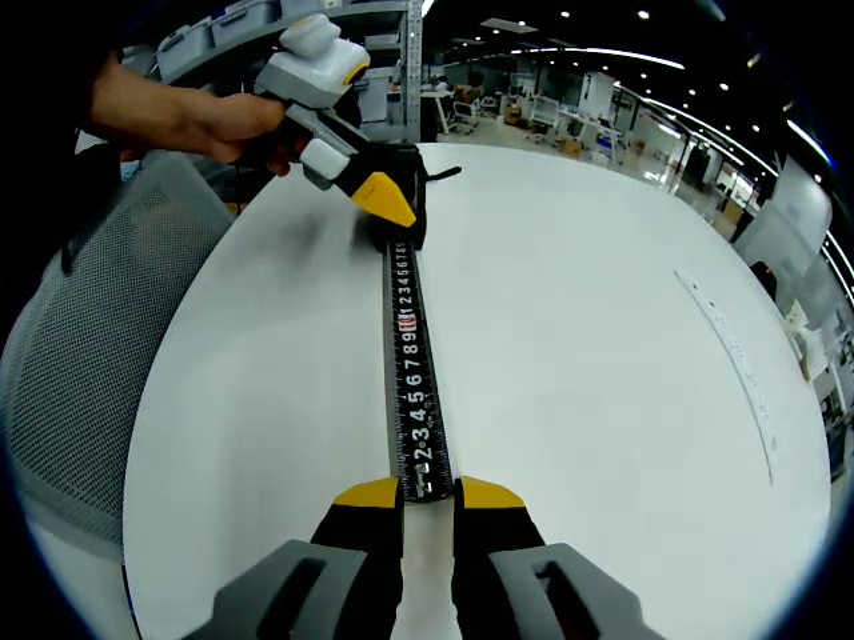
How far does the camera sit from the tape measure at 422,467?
113 millimetres
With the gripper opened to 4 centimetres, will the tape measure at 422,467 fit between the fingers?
yes
